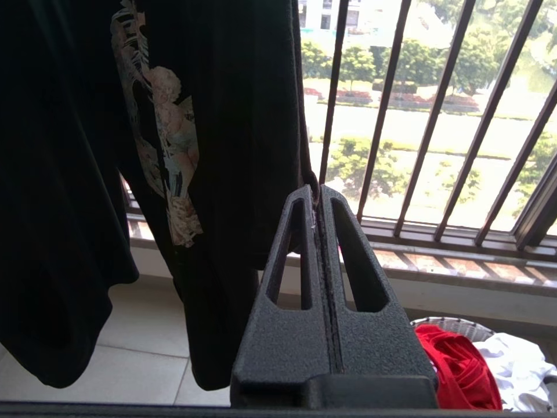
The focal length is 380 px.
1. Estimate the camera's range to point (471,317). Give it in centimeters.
Roughly 124.7cm.
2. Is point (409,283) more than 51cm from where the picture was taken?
Yes.
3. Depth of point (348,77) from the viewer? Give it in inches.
Roughly 36.0in.
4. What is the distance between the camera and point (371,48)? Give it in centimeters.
Roughly 86.0cm.
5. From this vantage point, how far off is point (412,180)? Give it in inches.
Roughly 41.8in.
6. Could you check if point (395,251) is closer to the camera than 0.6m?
No.
